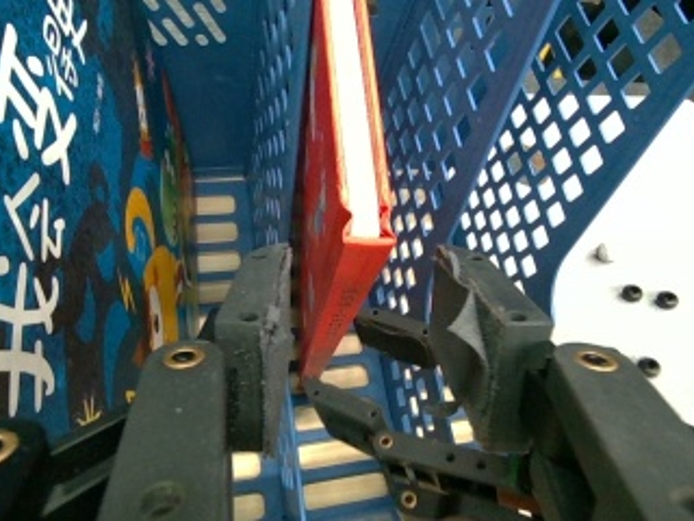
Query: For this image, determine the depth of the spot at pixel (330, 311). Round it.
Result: About 0.15 metres
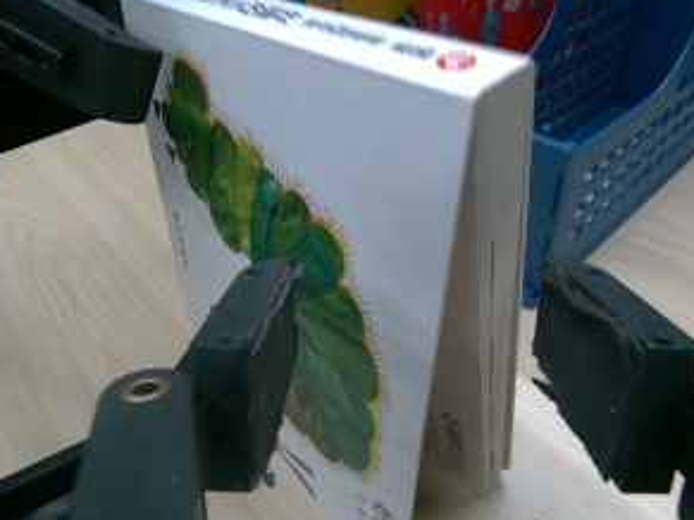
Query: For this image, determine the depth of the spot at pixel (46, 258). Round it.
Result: About 0.36 metres
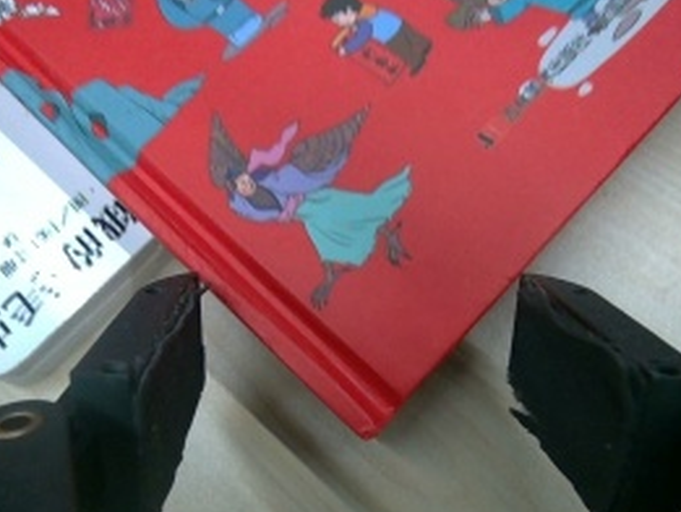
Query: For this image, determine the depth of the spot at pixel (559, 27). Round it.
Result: About 0.10 metres
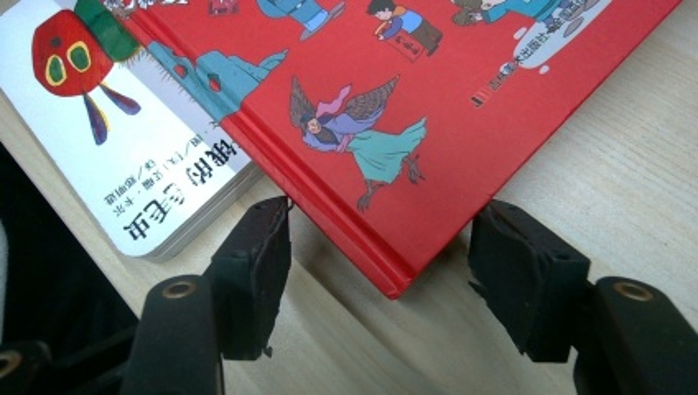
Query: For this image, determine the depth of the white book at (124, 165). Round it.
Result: About 0.12 metres
